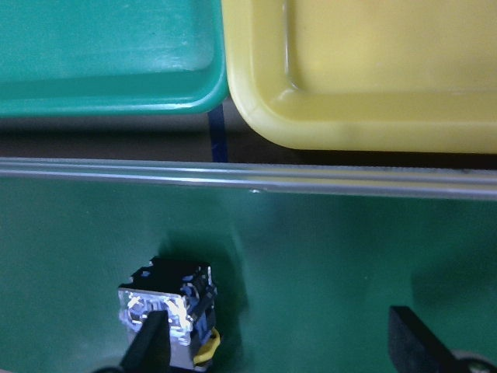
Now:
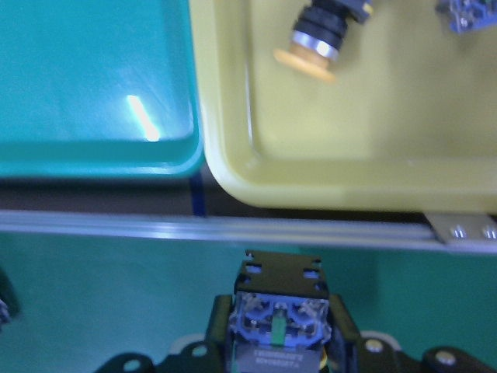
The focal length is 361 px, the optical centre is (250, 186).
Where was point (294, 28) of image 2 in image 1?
out of view
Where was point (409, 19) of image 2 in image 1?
out of view
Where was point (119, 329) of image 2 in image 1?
hidden
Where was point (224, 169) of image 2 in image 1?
[252, 103]
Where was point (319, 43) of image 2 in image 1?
out of view
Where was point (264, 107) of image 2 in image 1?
[304, 24]
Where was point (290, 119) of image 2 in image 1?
[337, 39]
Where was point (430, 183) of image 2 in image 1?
out of view
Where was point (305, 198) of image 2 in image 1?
[355, 138]
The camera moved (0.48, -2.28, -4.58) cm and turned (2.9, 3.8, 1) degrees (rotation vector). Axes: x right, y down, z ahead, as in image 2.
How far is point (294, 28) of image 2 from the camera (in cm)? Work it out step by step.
Same point in image 1: out of view, so can't triangulate
Depth by eye ~ 19.7 cm
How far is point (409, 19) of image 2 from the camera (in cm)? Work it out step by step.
Same point in image 1: out of view, so can't triangulate
Depth by eye ~ 20.6 cm
